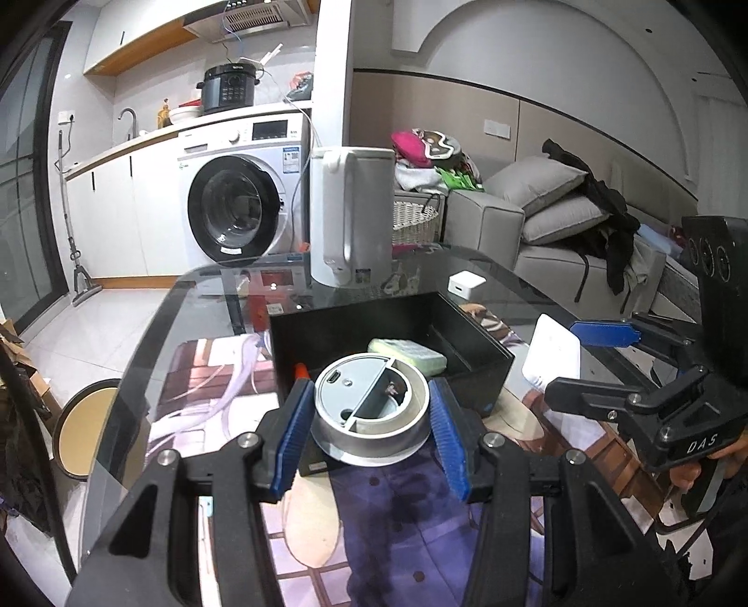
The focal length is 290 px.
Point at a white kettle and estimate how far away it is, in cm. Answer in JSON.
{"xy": [349, 256], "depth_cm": 41.9}
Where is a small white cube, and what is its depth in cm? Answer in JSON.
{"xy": [466, 285], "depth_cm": 44.2}
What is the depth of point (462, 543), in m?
0.139
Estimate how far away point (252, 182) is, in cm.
97.0
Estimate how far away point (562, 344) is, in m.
0.162
